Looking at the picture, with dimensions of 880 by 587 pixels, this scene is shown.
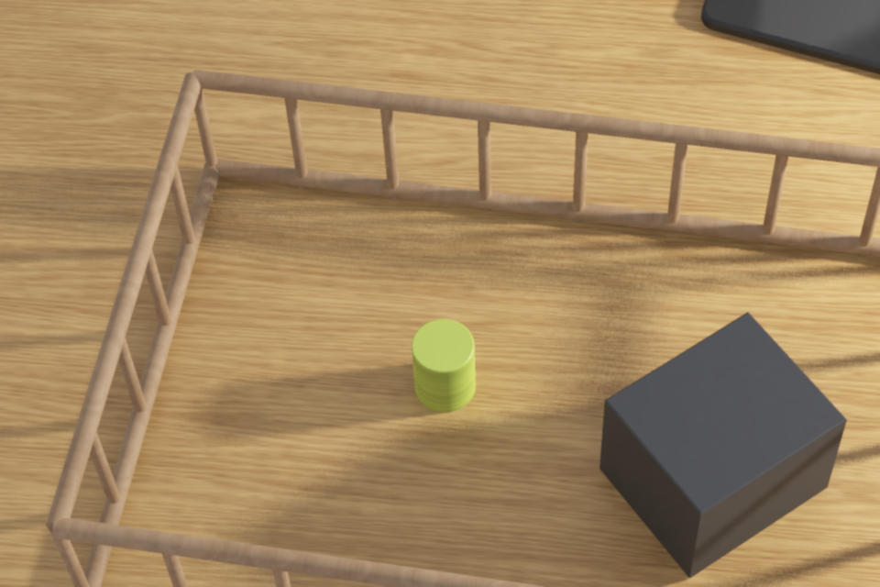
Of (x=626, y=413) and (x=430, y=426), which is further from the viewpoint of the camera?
(x=430, y=426)

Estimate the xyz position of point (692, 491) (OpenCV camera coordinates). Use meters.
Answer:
(0.109, 0.085, 0.848)

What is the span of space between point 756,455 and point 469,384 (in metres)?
0.151

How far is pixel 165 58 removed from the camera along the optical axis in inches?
42.35

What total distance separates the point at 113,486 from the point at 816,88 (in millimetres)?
429

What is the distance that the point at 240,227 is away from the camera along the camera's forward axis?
1.012 m

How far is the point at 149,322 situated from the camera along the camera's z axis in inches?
38.68

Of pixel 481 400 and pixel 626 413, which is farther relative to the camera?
pixel 481 400

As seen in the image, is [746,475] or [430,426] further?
[430,426]

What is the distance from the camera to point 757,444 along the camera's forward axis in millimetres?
859

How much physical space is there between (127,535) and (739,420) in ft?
0.885

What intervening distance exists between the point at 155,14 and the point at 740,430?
0.429 metres

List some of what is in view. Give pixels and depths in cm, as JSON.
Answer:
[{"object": "box", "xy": [720, 443], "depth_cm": 86.0}]

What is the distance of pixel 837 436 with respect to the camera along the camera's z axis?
87.4cm

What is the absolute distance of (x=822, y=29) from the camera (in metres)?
1.061

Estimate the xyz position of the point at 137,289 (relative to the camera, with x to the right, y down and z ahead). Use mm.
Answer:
(-138, -2, 898)

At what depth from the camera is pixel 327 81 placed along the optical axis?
1.063 metres

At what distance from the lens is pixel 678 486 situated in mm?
849
